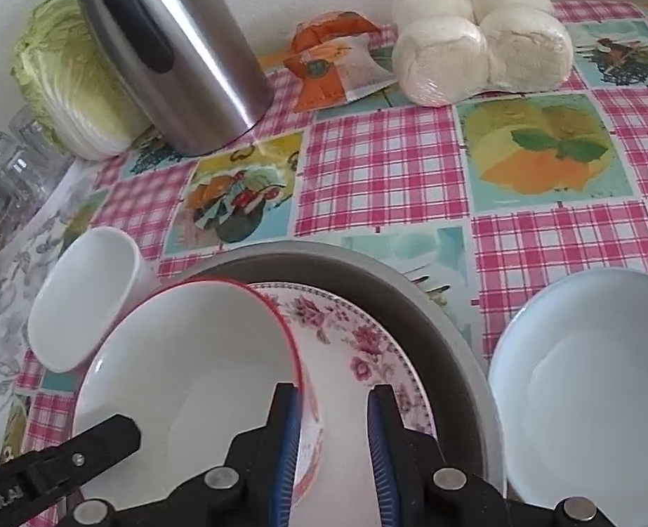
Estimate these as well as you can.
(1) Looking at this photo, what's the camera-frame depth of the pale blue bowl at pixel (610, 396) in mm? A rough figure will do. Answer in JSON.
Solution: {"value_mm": 158}
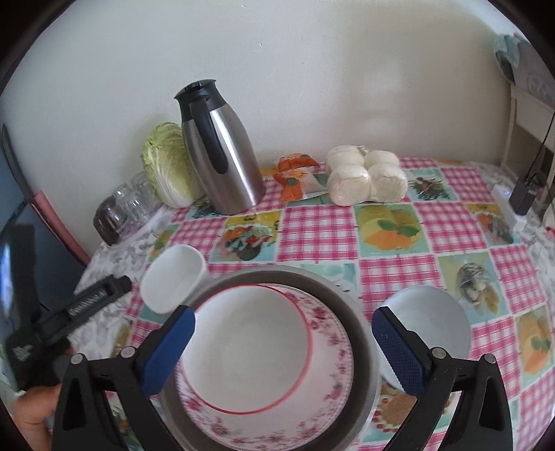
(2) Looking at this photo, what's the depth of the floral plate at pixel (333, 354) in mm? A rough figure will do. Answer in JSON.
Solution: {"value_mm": 180}
